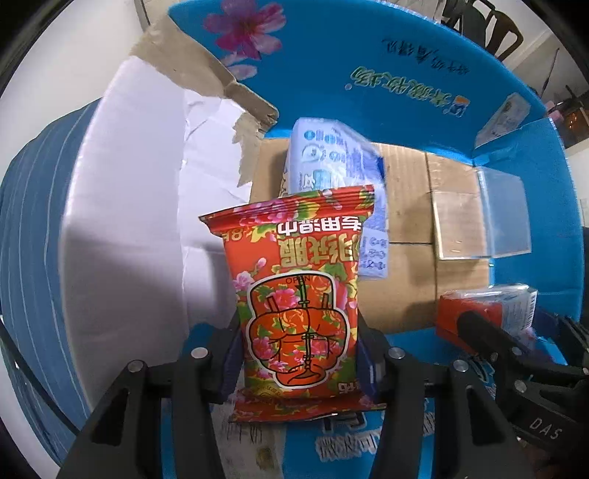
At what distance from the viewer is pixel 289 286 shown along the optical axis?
3.54 inches

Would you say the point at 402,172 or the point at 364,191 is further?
the point at 402,172

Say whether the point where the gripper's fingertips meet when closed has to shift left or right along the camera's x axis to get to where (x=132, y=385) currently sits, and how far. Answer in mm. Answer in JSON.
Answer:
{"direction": "left", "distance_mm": 55}

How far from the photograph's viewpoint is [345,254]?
89 mm

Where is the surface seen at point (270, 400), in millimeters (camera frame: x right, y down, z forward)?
(-12, 75, 92)

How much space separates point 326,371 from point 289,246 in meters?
0.06

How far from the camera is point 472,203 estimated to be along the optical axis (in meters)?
0.17

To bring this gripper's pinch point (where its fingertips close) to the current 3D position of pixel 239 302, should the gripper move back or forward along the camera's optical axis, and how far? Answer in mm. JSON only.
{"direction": "back", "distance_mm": 37}

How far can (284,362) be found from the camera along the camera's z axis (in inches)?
3.54

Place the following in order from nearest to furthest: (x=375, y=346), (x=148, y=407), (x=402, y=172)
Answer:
1. (x=148, y=407)
2. (x=375, y=346)
3. (x=402, y=172)

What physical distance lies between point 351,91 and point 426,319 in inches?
7.49

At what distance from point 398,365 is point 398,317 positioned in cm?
10.7

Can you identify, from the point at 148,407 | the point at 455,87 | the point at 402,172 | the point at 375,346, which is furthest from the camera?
the point at 402,172

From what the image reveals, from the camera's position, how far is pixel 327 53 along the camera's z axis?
98mm

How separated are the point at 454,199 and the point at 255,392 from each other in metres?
0.22

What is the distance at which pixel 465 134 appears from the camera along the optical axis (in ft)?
0.47

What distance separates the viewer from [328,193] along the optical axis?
3.39 inches

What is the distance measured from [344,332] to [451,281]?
145mm

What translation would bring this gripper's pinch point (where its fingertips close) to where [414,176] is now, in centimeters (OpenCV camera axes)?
(10.4, -9.7, 4.1)

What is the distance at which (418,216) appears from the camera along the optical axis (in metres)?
0.17

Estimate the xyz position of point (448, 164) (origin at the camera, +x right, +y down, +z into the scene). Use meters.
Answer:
(0.154, -0.084, 0.178)

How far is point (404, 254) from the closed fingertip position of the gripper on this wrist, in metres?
0.10

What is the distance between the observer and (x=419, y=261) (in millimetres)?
165

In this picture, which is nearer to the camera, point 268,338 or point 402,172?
point 268,338

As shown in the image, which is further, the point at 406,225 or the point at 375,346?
the point at 406,225

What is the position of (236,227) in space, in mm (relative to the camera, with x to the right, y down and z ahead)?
(-25, -9, 93)

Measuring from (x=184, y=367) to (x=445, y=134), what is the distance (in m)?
0.24
